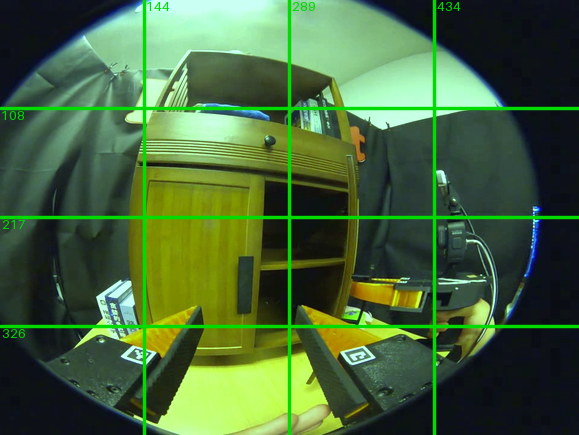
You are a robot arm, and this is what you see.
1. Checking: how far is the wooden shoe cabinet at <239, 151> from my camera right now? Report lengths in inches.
14.5 in
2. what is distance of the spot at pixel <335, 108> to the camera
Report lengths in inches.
25.1 in
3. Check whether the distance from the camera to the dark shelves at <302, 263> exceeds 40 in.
No
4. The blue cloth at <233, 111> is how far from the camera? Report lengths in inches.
15.3 in
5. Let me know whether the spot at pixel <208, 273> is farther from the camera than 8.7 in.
Yes
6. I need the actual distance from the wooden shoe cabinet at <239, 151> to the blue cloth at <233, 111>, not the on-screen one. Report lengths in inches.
5.7 in
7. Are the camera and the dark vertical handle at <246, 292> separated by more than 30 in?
No
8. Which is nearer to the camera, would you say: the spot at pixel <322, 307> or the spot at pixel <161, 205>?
The spot at pixel <161, 205>
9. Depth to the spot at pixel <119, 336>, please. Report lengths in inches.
9.6 in
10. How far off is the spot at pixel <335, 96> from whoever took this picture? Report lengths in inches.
22.7 in
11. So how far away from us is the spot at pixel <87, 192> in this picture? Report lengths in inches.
15.6 in
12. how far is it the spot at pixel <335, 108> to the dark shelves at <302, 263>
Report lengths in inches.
25.9 in
